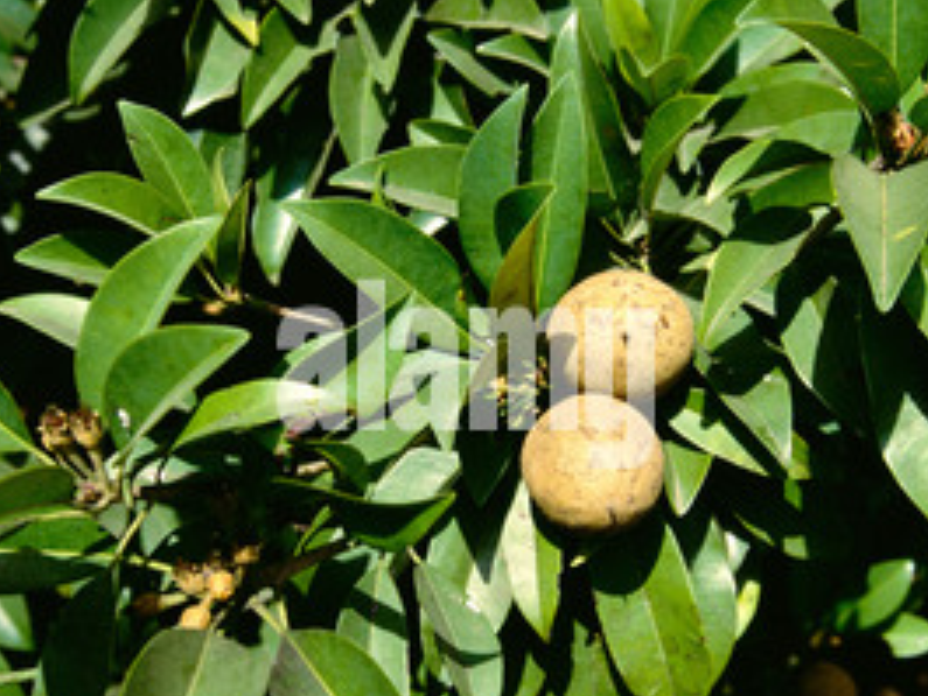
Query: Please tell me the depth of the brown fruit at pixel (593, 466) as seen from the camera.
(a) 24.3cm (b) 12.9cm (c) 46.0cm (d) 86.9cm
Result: c
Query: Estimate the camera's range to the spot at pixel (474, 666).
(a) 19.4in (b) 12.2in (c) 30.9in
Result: a
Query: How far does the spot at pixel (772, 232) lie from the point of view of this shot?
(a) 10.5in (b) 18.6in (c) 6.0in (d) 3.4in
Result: b
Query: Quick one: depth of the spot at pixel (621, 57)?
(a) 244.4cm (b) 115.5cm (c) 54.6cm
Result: c
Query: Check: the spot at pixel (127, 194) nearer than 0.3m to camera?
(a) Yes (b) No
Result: b
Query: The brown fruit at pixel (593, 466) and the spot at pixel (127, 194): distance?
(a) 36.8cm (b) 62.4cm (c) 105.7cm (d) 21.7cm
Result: d
